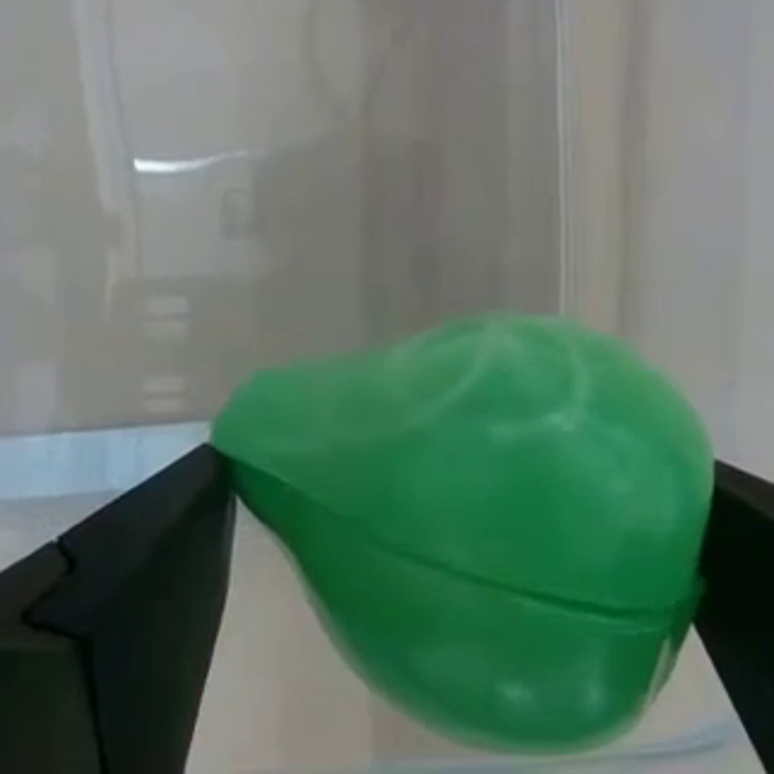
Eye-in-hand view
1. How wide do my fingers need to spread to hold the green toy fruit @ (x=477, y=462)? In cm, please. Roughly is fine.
About 5 centimetres across.
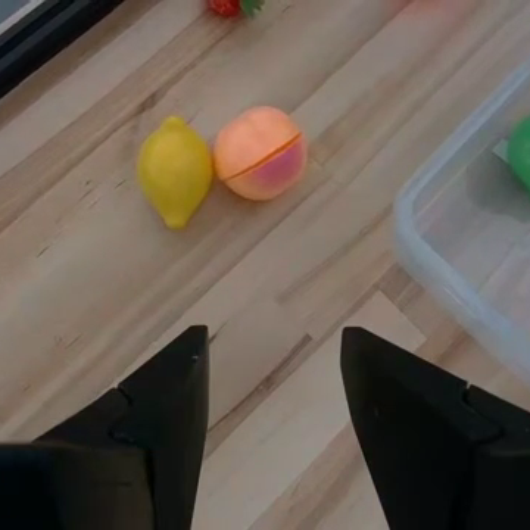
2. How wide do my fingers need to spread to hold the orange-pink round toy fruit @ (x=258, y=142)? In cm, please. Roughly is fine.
About 5 centimetres across.
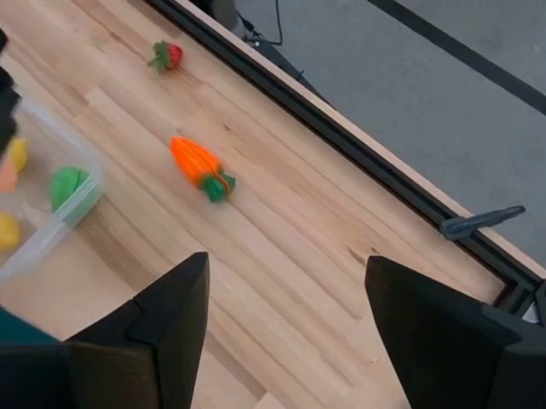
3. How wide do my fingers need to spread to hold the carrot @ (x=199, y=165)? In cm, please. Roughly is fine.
About 4 centimetres across.
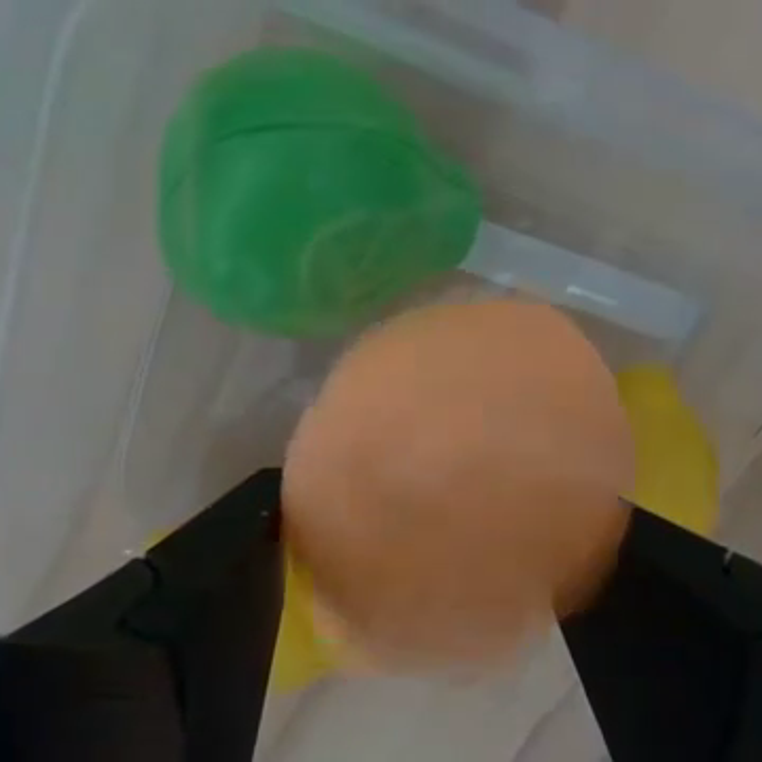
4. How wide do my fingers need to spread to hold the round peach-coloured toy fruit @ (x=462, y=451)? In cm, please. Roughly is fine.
About 4 centimetres across.
